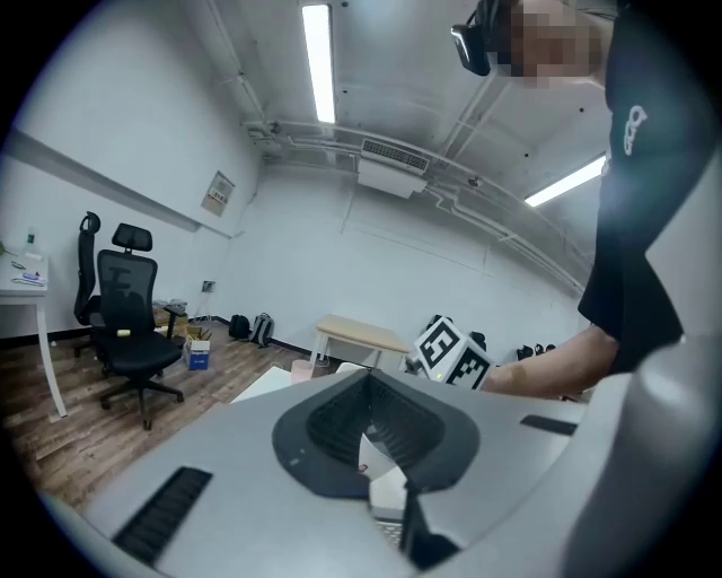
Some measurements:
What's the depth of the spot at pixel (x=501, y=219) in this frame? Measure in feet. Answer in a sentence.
The spot at pixel (x=501, y=219) sits 8.1 feet from the camera.
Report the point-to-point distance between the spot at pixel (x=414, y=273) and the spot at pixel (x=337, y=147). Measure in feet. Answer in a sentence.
Going straight from the spot at pixel (x=414, y=273) to the spot at pixel (x=337, y=147) covers 7.5 feet.
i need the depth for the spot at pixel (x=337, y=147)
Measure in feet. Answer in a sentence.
Measured from the camera, the spot at pixel (x=337, y=147) is 6.9 feet away.
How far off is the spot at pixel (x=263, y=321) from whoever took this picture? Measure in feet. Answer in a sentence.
In camera coordinates, the spot at pixel (x=263, y=321) has a depth of 7.6 feet.
